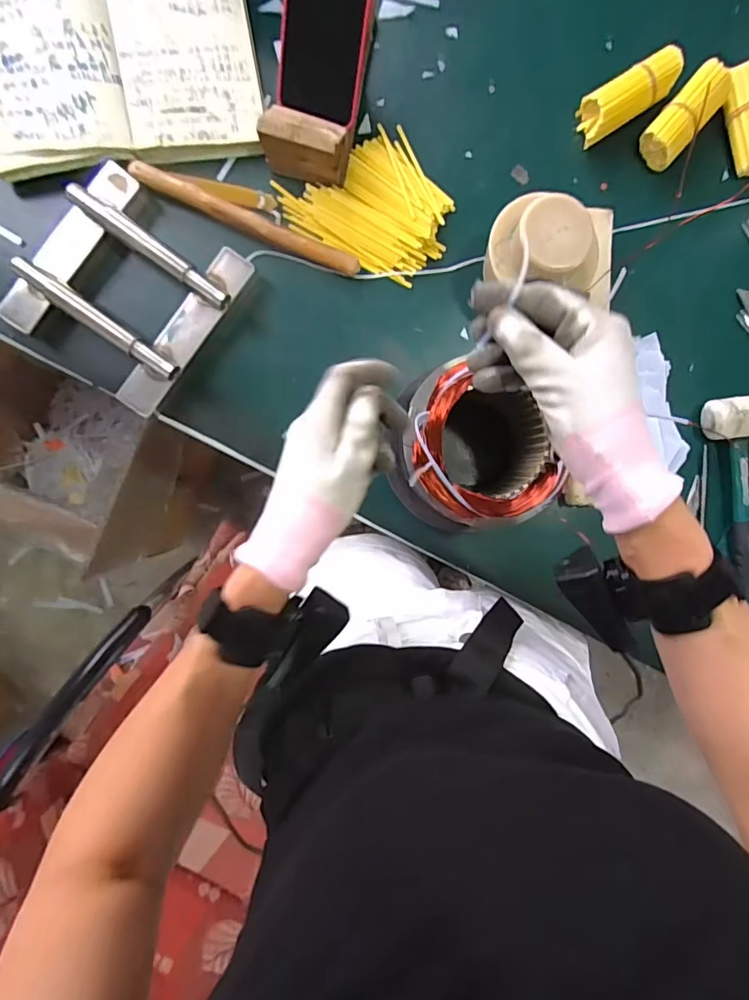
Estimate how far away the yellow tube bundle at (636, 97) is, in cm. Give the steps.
Opposite edges: (576, 129), (684, 58)
Physical size across the view: about 14.8 cm
Size in pixels = sqrt((684 - 576)^2 + (129 - 58)^2) = 129 px
Focal length: about 500 px
Depth = focal length * physical size / size in pixels = 500 * 14.8 / 129 = 57.4 cm
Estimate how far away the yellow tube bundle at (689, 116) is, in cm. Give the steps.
Opposite edges: (727, 69), (644, 163)
Physical size across the view: about 14.5 cm
Size in pixels = sqrt((727 - 644)^2 + (163 - 69)^2) = 125 px
Depth = focal length * physical size / size in pixels = 500 * 14.5 / 125 = 58.0 cm
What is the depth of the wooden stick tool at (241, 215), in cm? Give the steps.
Opposite edges: (127, 165), (358, 273)
Physical size across the view: about 27.3 cm
Size in pixels = sqrt((358 - 127)^2 + (273 - 165)^2) = 255 px
Depth = focal length * physical size / size in pixels = 500 * 27.3 / 255 = 53.5 cm
